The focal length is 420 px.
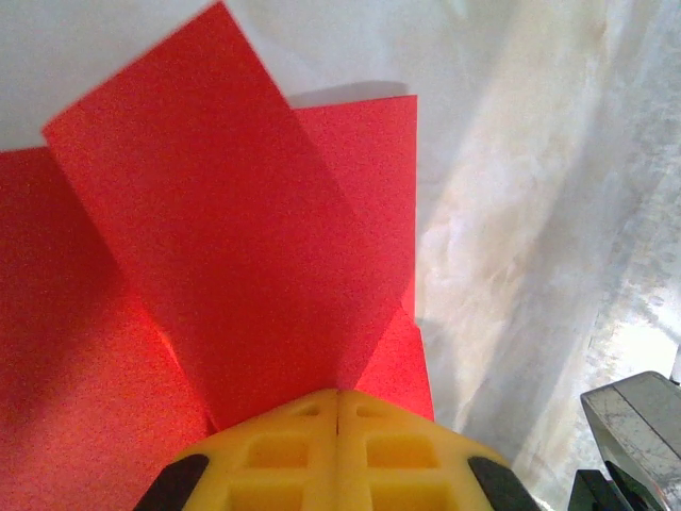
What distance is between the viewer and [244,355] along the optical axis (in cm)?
7.2

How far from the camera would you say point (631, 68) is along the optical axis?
0.553 feet

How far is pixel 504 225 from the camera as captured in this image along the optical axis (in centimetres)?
12.9

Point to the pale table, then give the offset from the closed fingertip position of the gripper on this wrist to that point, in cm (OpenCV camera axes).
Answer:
(531,213), offset (6.5, -4.9, 4.5)

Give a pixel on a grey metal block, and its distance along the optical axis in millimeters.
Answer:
[634,426], 113 millimeters

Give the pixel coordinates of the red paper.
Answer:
[233, 245]

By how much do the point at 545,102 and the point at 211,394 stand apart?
125 mm

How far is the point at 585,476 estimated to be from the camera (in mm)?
165

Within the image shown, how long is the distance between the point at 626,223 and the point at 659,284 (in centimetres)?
13.6

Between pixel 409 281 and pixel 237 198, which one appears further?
pixel 409 281

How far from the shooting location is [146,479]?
0.07 metres

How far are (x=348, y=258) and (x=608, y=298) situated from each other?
0.21 meters

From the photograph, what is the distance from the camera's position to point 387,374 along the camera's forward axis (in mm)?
103

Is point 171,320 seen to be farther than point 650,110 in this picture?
No

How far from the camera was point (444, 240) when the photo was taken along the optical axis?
109 millimetres

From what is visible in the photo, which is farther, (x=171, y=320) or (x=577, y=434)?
(x=577, y=434)

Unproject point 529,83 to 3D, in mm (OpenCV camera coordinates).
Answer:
(56, -50, 118)

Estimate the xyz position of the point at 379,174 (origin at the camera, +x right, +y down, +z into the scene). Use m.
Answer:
(0.009, -0.017, 0.086)

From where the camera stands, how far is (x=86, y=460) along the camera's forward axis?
60 mm

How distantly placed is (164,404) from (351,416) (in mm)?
33
